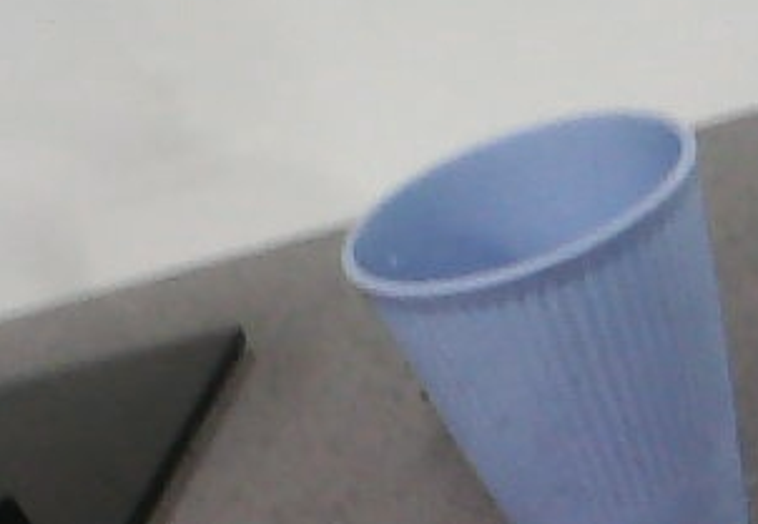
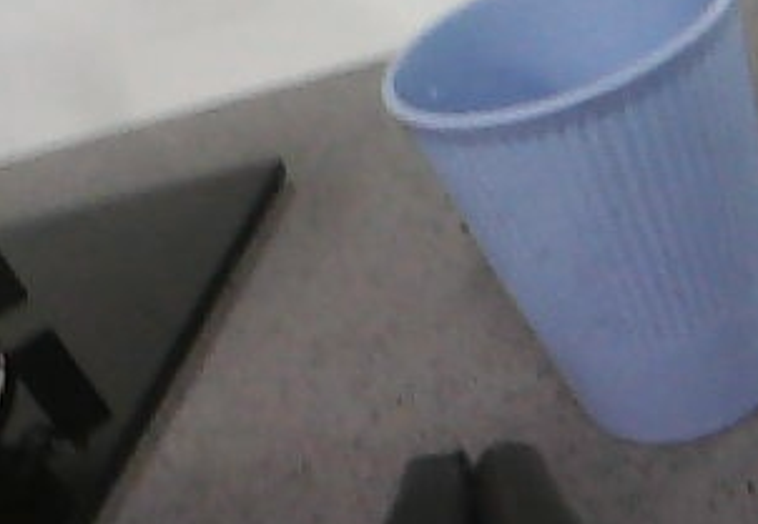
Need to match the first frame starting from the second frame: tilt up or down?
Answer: up
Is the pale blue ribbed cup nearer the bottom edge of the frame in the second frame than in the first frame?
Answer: no
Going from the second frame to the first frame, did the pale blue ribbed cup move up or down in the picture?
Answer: down
